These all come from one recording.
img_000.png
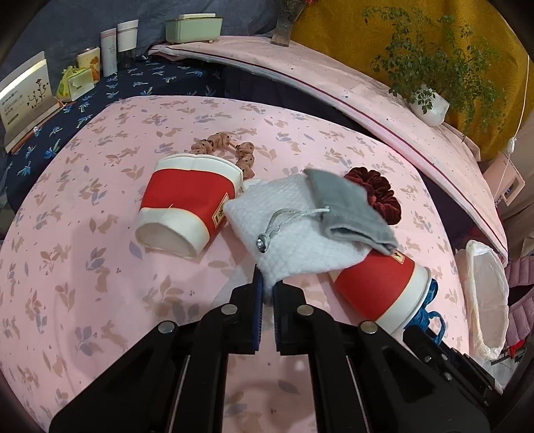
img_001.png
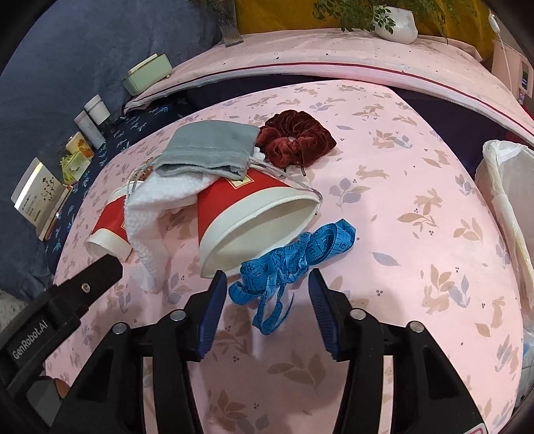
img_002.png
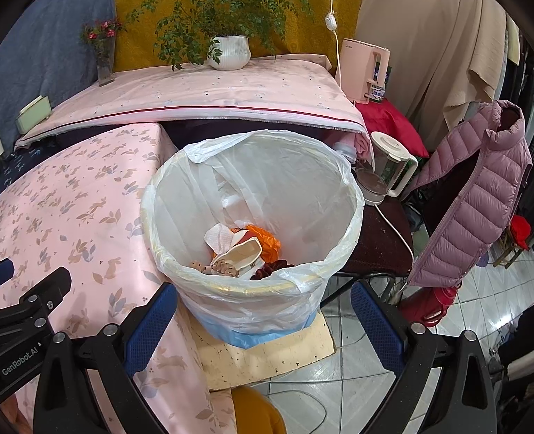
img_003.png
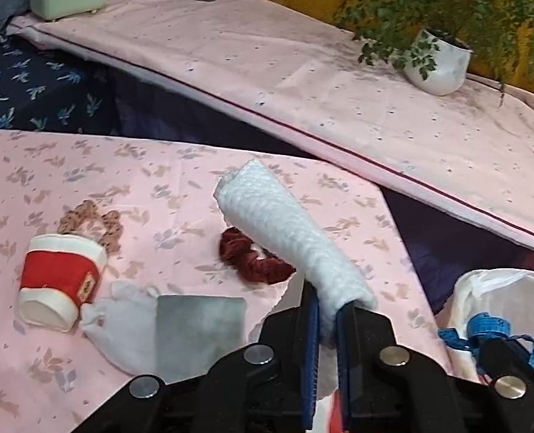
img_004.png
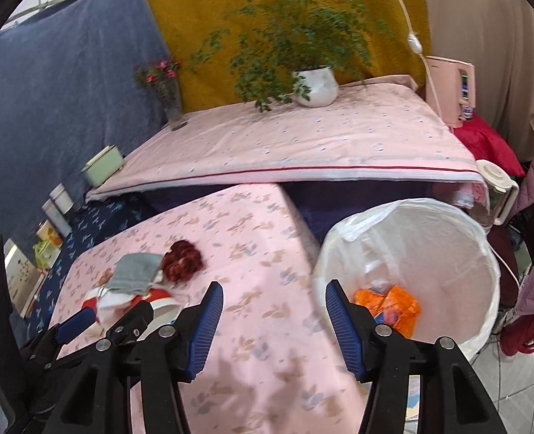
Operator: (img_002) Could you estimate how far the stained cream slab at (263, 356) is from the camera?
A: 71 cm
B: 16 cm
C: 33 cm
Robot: C
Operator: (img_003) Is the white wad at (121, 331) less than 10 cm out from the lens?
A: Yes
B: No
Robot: B
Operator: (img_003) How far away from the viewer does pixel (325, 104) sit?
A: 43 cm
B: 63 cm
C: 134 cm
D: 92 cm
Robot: B
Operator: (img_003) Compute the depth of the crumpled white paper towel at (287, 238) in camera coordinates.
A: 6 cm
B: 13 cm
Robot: B
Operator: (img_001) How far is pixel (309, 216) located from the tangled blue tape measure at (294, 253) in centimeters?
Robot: 3 cm.
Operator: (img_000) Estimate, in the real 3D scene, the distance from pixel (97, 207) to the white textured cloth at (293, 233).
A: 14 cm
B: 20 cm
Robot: B
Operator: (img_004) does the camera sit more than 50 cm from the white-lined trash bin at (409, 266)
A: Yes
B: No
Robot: B
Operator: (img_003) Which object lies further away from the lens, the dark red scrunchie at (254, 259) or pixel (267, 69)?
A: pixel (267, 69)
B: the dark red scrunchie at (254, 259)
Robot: A
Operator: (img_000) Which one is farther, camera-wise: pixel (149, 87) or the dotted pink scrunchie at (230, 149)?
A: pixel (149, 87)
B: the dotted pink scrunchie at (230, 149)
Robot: A
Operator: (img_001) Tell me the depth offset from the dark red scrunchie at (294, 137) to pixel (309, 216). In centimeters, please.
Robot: -4 cm.
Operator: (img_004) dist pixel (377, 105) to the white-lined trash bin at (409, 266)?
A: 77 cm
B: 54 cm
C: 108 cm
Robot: B
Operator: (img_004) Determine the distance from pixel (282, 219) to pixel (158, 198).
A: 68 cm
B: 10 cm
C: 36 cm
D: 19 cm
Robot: A
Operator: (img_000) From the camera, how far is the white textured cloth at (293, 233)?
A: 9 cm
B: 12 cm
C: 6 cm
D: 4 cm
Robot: B
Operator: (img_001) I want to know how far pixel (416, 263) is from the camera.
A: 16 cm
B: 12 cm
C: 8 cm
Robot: B
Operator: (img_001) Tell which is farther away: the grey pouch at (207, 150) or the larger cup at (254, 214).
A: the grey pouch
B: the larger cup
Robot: A
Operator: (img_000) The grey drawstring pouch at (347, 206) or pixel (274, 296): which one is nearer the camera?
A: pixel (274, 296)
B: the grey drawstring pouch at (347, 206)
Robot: A
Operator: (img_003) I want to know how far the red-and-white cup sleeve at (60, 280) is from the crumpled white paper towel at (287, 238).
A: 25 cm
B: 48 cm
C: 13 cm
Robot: A
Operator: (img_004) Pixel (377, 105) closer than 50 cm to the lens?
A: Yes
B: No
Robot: B
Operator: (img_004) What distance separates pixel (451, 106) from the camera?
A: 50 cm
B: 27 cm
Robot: A
